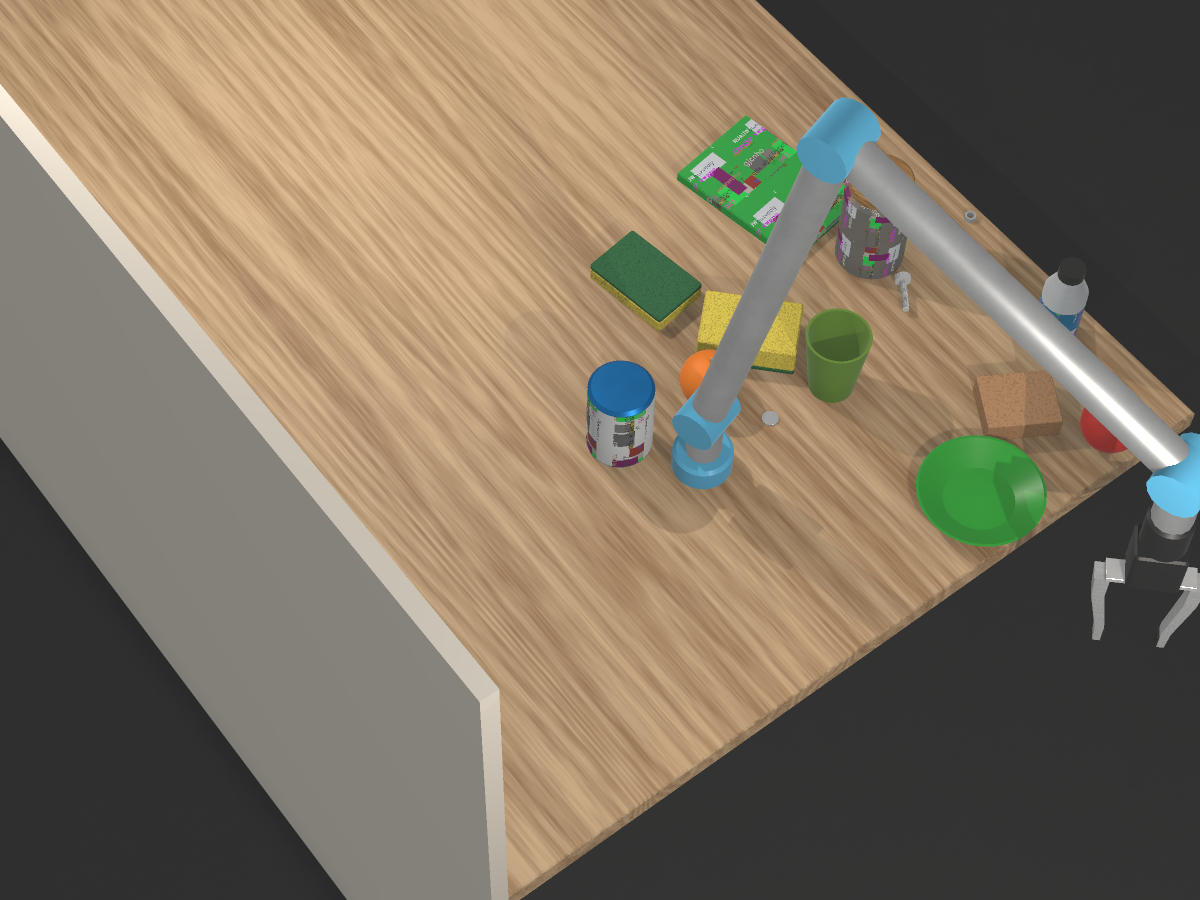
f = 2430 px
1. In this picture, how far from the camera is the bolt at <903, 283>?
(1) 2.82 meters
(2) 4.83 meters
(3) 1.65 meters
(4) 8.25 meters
(1) 2.82 meters
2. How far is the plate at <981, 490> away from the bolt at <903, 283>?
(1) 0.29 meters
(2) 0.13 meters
(1) 0.29 meters
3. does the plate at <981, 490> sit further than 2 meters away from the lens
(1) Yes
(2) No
(1) Yes
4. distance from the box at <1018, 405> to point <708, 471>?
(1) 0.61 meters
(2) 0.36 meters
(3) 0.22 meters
(2) 0.36 meters
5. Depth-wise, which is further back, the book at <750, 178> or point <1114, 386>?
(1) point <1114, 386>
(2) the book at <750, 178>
(2) the book at <750, 178>
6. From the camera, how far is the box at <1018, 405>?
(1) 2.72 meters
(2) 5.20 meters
(1) 2.72 meters
